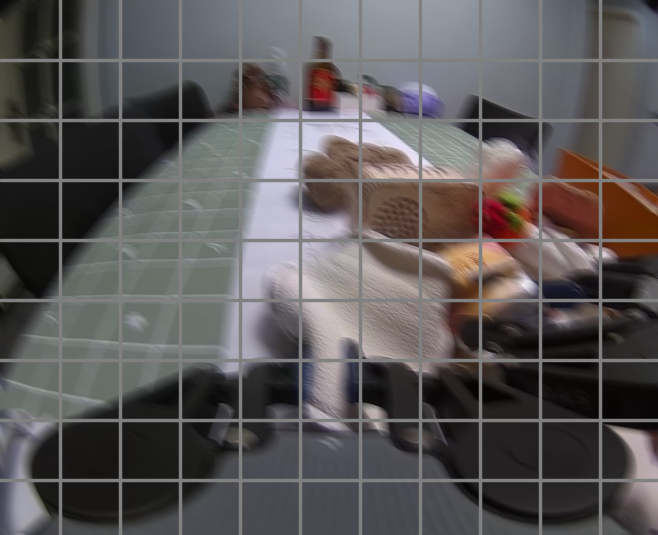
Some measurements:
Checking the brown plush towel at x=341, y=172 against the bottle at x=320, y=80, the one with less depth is the brown plush towel.
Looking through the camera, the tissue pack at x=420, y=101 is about ninety-four centimetres away.
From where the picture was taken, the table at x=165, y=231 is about twenty-nine centimetres away.
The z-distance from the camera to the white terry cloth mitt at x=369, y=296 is seventeen centimetres.
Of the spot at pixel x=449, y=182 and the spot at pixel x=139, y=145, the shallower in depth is the spot at pixel x=449, y=182.
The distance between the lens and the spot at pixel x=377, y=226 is twenty-five centimetres.
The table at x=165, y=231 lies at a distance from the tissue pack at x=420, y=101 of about one hundred centimetres.
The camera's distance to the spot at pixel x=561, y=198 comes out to twenty-one centimetres.
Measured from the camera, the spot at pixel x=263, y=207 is thirty-three centimetres away.
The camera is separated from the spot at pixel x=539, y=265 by twenty-two centimetres.
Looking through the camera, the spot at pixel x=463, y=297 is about eighteen centimetres away.
